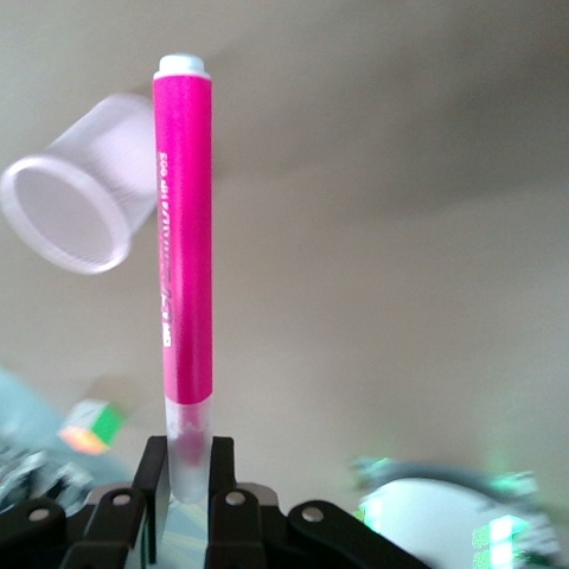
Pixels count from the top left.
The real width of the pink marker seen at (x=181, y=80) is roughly 1.4 centimetres.
